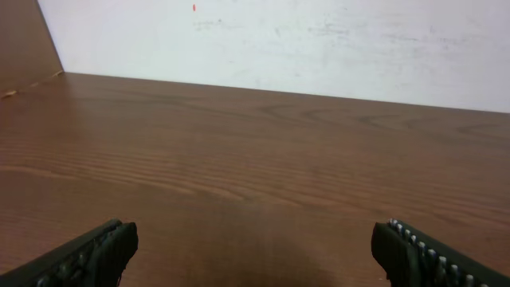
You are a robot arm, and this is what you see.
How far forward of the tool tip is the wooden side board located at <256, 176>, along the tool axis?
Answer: About 9.3 in.
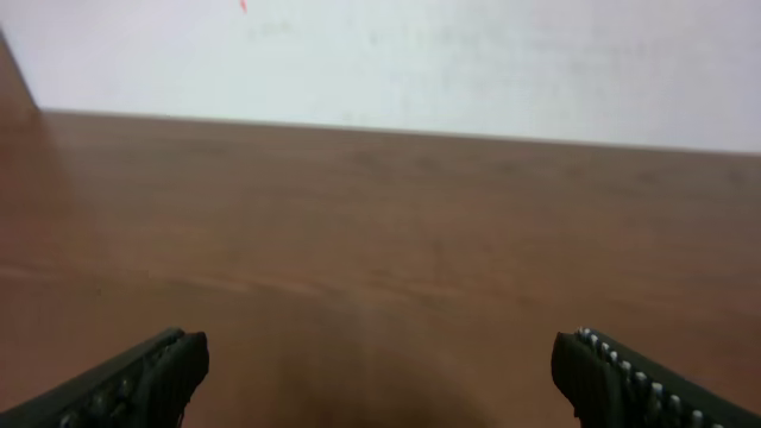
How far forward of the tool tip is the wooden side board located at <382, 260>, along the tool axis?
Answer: About 9.2 in.
